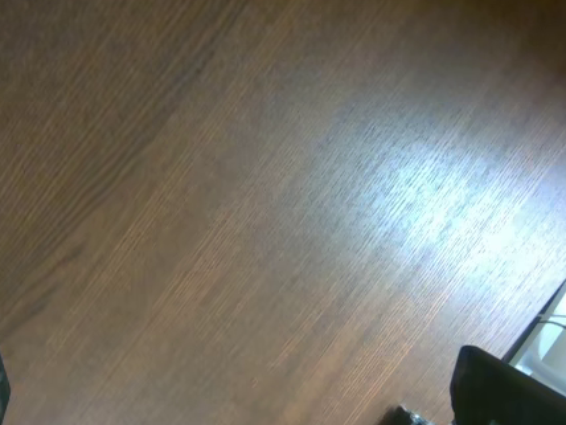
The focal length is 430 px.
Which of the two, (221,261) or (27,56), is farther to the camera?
(221,261)

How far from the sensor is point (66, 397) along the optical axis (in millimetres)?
318

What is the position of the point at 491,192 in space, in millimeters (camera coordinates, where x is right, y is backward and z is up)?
(175, -386, 17)

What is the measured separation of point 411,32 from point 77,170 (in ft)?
0.874

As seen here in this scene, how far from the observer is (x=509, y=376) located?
0.270 feet

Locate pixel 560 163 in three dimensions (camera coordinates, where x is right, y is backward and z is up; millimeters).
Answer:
(238, -400, 42)

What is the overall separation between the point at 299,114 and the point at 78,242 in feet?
0.615

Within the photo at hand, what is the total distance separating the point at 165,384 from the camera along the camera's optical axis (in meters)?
0.340

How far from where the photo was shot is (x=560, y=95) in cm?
38.4

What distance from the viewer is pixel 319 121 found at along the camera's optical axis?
0.329 metres

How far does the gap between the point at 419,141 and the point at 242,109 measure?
0.479ft

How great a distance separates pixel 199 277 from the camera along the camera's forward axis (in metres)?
0.328

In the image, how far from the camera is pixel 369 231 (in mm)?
361

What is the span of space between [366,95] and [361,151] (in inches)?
1.65

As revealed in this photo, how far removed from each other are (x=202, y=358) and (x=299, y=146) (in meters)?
0.186

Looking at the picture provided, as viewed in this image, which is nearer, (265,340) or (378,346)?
(265,340)

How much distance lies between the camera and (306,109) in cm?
32.3

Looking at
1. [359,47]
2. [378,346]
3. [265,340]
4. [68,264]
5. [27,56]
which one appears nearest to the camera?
[27,56]

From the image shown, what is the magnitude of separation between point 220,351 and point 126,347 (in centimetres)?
7.5

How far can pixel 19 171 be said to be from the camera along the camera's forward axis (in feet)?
0.899

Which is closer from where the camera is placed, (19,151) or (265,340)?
(19,151)

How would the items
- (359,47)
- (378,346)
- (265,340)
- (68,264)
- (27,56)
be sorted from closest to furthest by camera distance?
(27,56), (68,264), (359,47), (265,340), (378,346)

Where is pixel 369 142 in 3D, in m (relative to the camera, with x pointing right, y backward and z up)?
(0.066, -0.344, 0.055)
